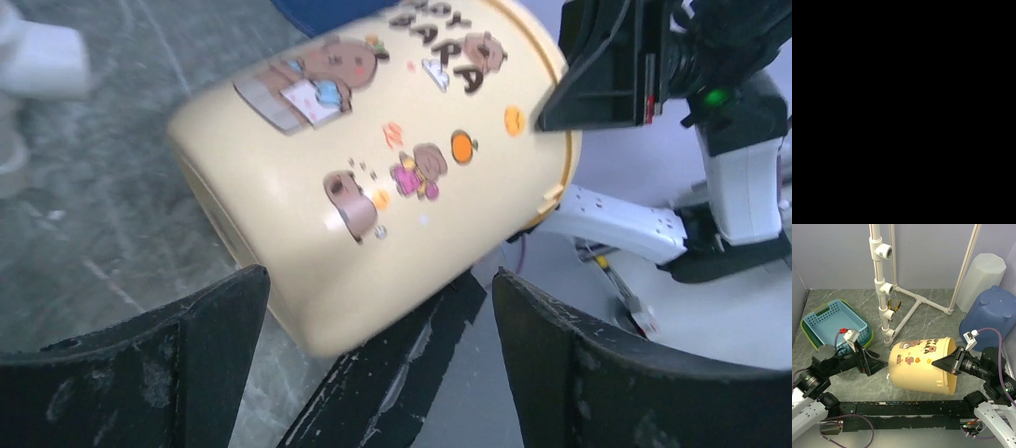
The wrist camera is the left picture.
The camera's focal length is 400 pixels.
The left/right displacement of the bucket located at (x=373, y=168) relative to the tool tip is 0.6 centimeters left.
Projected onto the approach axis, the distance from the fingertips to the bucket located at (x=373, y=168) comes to 8.7 centimeters.
